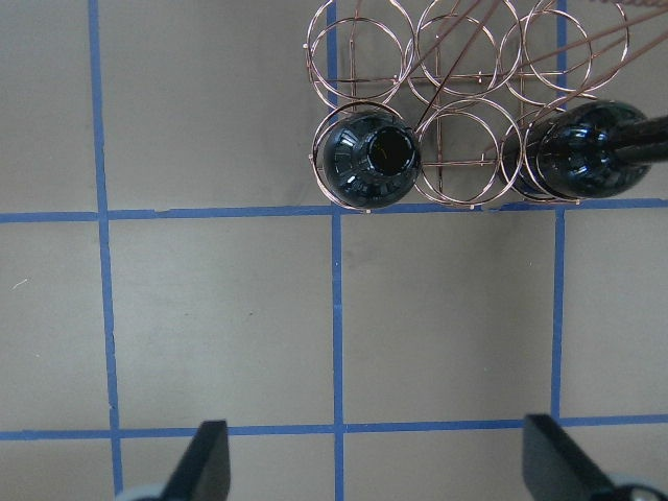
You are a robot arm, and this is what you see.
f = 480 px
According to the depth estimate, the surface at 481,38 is 19.5 inches from the camera.
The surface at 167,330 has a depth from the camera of 20.4 inches.
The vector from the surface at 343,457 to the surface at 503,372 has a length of 7.9 inches.
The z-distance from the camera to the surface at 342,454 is 21.0 inches.
